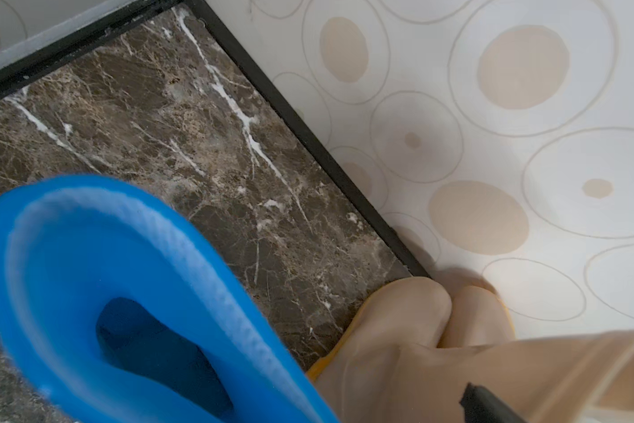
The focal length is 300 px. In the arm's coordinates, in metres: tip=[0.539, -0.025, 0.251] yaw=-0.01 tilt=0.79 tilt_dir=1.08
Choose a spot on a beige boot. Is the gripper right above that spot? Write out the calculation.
Beige boot: pixel (610, 371)
Going straight down, the gripper lands at: (213, 336)
Gap right in the image ≈ 0.119 m
Gap up in the image ≈ 0.003 m
Image right, in the arm's axes = (cos(yaw), sin(yaw)) = (cos(-0.01), sin(-0.01)) = (1.000, -0.010)
Image up, in the arm's axes = (-sin(yaw), cos(yaw)) = (0.010, 1.000)
Move = gap right × image right + gap up × image up = 0.119 × (1.000, -0.010) + 0.003 × (0.010, 1.000) = (0.119, 0.002) m
Target = tip + move = (0.539, -0.025) + (0.119, 0.002) = (0.658, -0.023) m
Distance to move = √(0.119² + 0.002²) = 0.119 m
Lined up (within 0.02 m)? 0.119 ≥ 0.02, so no
